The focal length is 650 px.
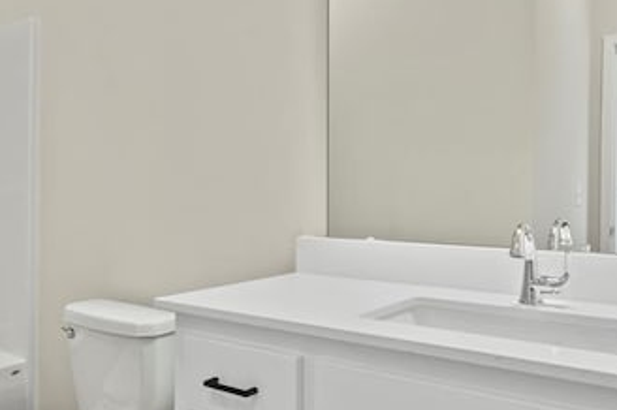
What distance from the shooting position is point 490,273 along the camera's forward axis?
146 centimetres

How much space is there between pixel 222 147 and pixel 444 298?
84 centimetres

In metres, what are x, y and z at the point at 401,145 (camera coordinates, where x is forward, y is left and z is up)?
(1.62, -0.22, 0.15)

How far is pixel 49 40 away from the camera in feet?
7.68

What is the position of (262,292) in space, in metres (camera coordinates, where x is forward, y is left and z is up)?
(1.38, 0.10, -0.19)

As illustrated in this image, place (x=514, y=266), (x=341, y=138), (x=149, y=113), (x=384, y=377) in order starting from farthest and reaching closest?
(x=149, y=113), (x=341, y=138), (x=514, y=266), (x=384, y=377)

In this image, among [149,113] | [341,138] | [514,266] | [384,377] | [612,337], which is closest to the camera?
[384,377]

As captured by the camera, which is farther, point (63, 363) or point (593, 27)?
point (63, 363)

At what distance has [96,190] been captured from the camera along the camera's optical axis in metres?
2.21

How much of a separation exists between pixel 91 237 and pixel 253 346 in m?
1.27

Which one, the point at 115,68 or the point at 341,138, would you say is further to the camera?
the point at 115,68

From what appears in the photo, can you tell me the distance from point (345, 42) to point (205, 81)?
1.59ft

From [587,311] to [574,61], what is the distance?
53 cm

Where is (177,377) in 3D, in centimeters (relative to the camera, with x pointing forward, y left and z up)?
(127, 26, -34)

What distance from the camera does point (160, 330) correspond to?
1.83 m

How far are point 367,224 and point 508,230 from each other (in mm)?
340

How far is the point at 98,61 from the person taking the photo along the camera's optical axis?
2.20 meters

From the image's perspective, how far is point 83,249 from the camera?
2247mm

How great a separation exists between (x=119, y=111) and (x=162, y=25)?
334 mm

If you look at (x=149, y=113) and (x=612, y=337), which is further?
(x=149, y=113)

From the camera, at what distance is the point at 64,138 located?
230cm

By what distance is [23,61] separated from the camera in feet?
7.92

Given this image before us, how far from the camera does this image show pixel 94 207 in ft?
7.28
